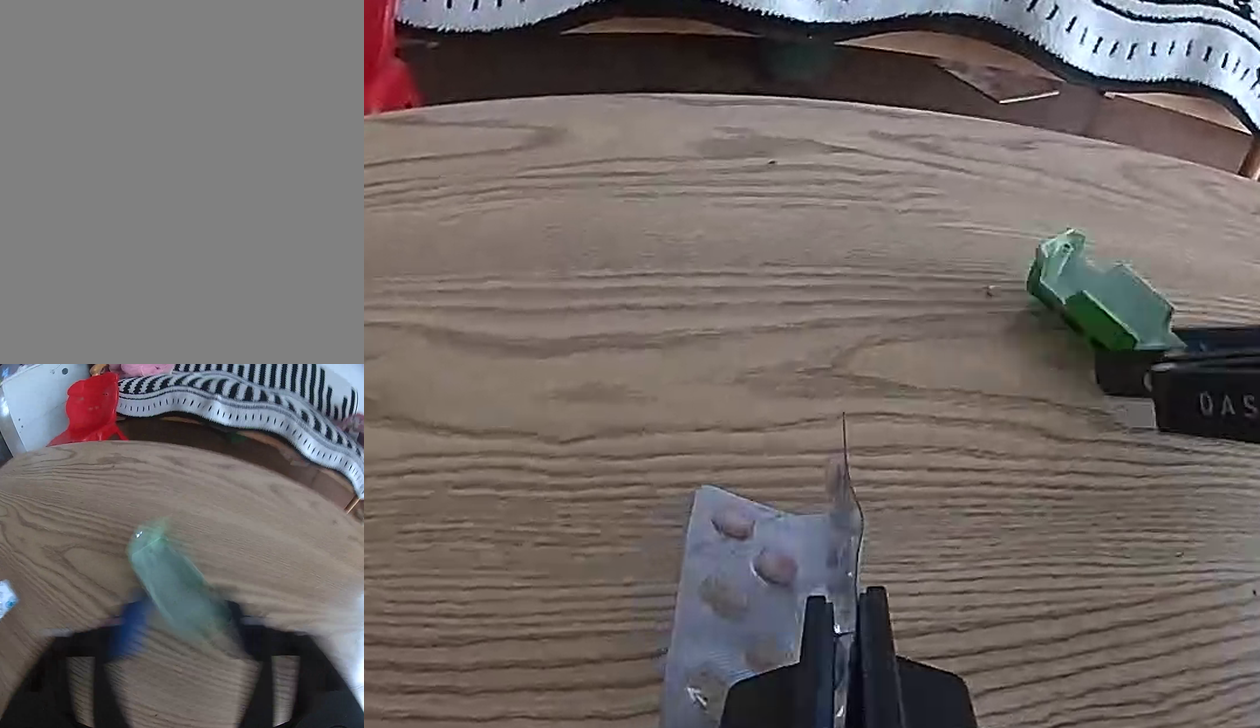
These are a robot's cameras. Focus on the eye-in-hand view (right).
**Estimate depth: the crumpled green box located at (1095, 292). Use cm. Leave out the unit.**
25.8

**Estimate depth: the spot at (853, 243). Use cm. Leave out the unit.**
30.0

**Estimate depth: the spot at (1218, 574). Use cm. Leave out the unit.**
21.5

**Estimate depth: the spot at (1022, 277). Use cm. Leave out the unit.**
30.5

